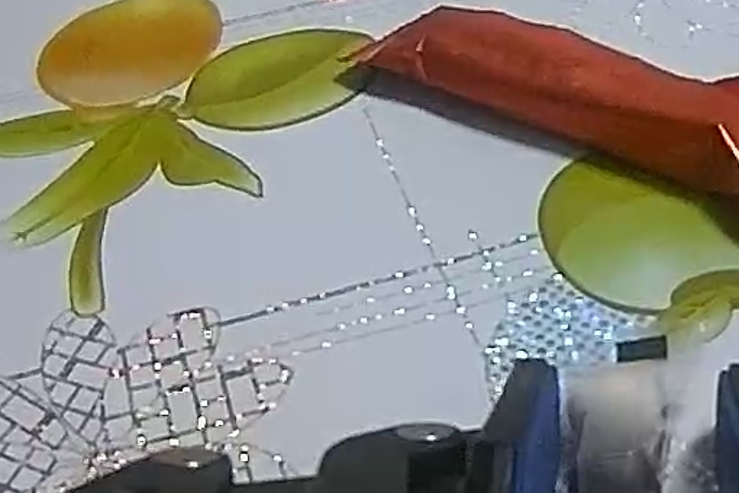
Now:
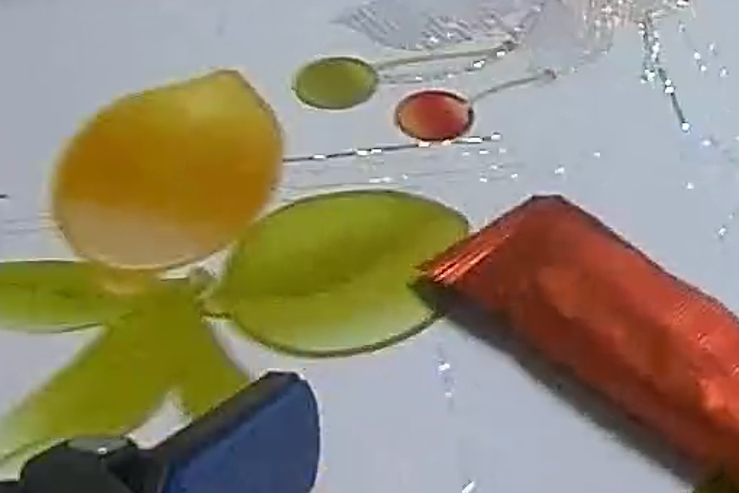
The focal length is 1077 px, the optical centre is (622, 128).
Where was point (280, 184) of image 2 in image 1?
[222, 38]
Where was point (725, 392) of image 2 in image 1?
[585, 80]
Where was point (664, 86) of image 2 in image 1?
out of view
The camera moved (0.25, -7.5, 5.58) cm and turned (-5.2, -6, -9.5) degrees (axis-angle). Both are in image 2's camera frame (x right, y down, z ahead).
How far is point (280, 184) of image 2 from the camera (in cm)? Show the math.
Same point in image 1: (222, 38)
Lens distortion: too large to triangulate
Estimated depth ≈ 22.0 cm
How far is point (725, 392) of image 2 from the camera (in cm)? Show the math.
Same point in image 1: (585, 80)
Lens distortion: small
Without the rotation = (585, 80) rotated by (5.2, 6, 9.5) degrees = (714, -15)
Parallax in y = -15 − 392 = -407 px
Pixels from centre = -15 − 128 = -143 px
Depth = (focal length × move down − pixels from centre × move ahead) ÷ parallax = (1077 × (-7.5) − (-143) × 5.58) ÷ (-407) = (-8077.5 − (-797.94)) ÷ (-407) = -7279.56 ÷ (-407) = 17.9 cm
